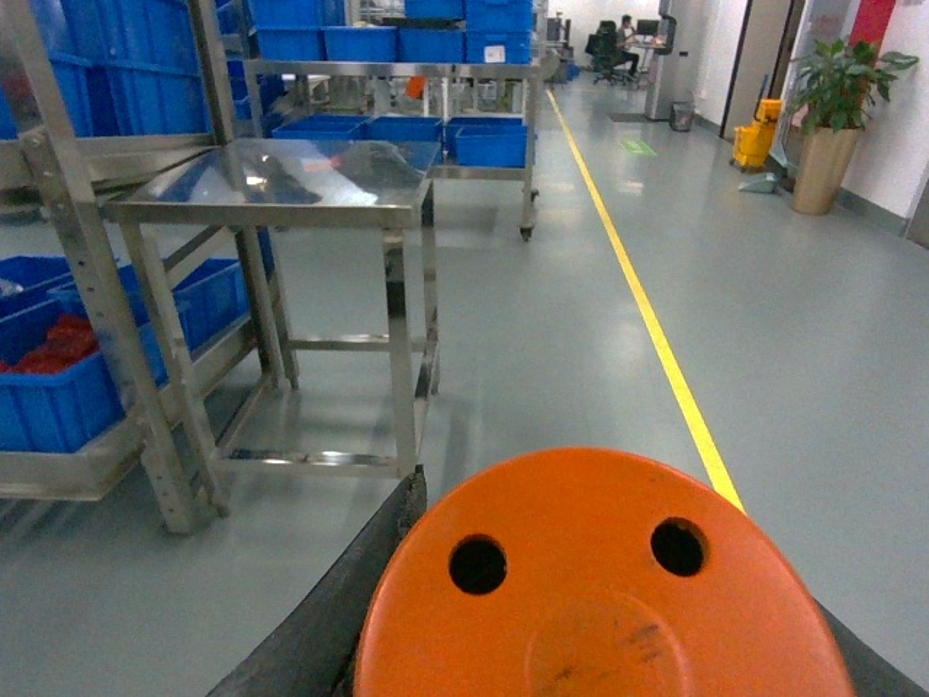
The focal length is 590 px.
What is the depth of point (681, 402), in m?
1.944
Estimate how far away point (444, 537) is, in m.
0.074
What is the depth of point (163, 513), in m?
1.333
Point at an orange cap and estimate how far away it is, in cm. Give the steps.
Location: (603, 588)
Edge pixels: (385, 572), (796, 572)
Size in pixels = 796 - 385 = 411 px
Real size ≈ 5.3 cm
Distance = focal length · real size / size in pixels = 590 · 5.3 / 411 = 7.6 cm
